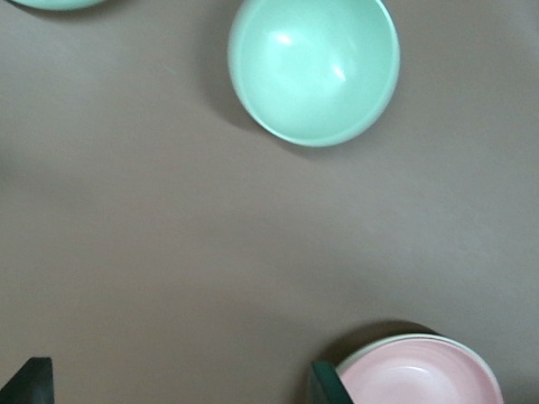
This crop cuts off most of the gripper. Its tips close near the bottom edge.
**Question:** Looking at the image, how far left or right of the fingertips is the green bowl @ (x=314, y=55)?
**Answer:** 4.1 inches to the right

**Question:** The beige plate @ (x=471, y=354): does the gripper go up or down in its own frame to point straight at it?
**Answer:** down

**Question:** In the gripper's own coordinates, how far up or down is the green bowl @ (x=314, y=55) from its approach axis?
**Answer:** 7.4 inches up

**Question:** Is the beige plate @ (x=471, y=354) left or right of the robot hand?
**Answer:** right

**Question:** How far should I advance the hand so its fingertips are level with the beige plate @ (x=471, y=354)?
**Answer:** 10.1 inches

